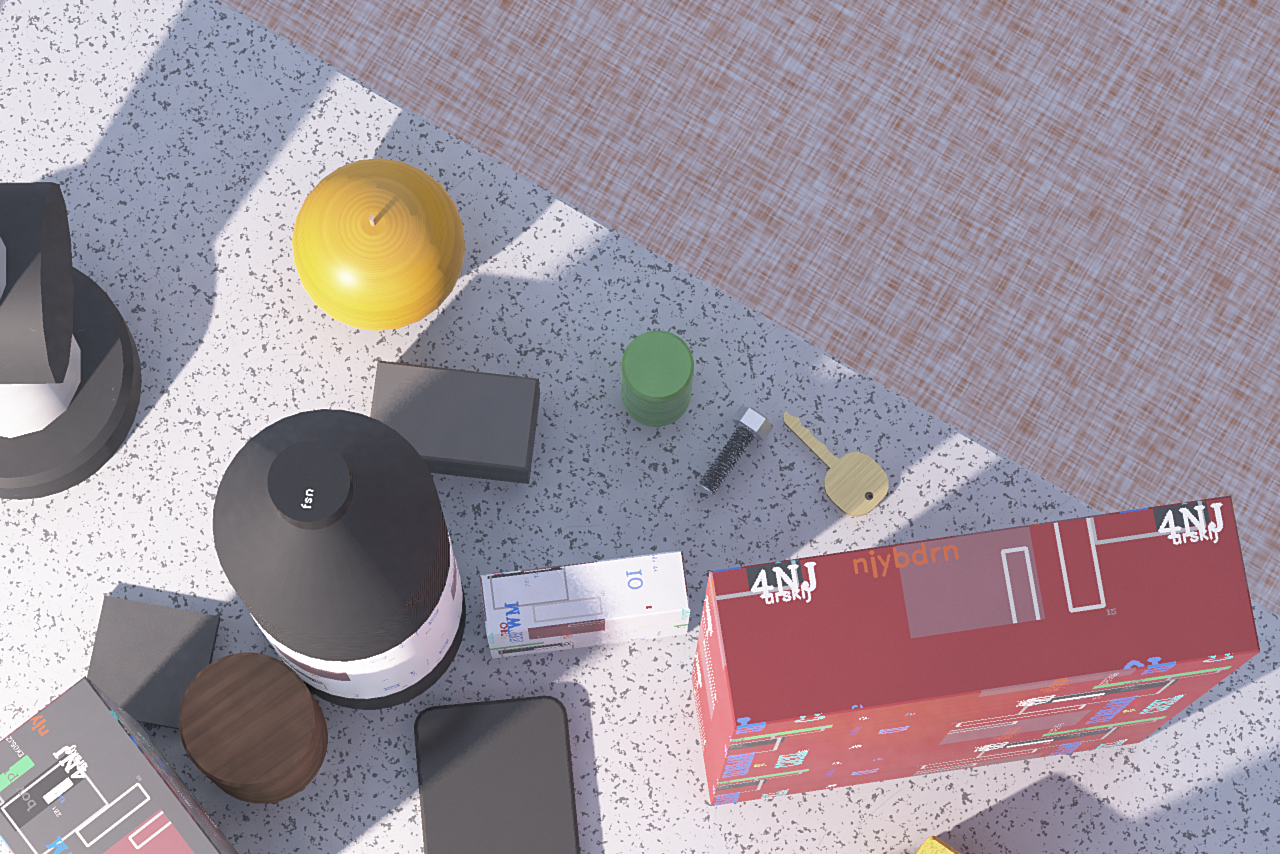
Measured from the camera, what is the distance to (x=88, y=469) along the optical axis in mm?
1517

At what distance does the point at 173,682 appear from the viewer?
1.508 m

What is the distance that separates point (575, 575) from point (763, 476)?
12.6 centimetres

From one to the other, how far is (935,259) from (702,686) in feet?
3.258

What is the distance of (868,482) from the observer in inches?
60.33

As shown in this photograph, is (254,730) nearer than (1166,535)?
No

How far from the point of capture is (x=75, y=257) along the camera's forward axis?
1.555 metres

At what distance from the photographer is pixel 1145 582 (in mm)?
1234

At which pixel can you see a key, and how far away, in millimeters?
(845, 474), 1533 millimeters

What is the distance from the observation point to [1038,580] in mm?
1234

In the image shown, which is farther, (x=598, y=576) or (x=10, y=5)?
(x=10, y=5)

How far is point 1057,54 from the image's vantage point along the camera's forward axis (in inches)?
94.58

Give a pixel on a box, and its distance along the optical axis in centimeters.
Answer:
[585,604], 145.0 centimeters

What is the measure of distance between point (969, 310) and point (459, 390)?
0.911 m

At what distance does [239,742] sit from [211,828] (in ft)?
0.129

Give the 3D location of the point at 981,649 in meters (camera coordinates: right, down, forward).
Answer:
(0.125, 0.081, 1.228)

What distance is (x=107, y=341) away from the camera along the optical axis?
1511 mm

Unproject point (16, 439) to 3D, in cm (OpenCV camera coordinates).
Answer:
(-27.8, 0.6, 150.1)

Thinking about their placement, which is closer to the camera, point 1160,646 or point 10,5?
point 1160,646
